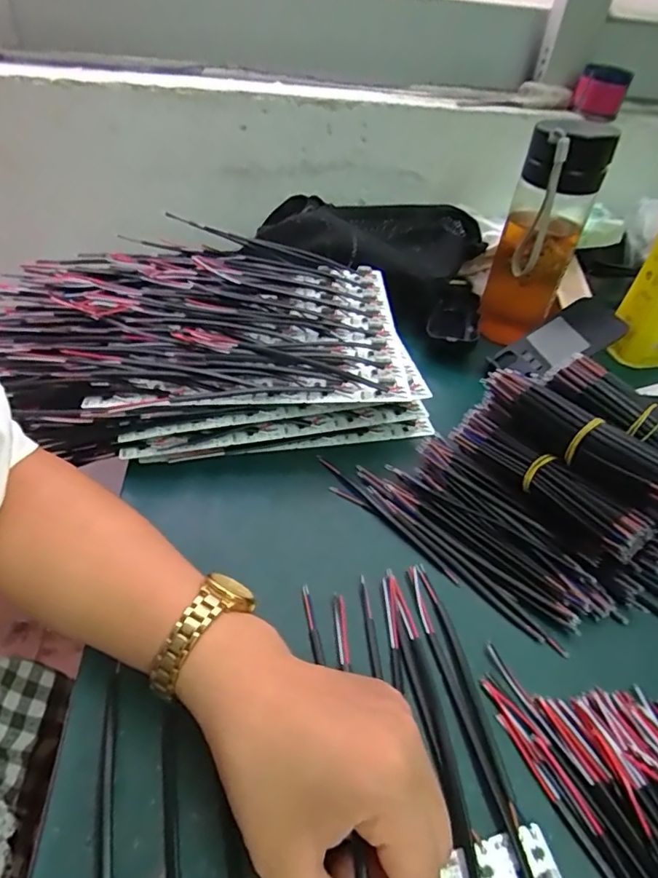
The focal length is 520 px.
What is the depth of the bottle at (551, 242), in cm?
49.7
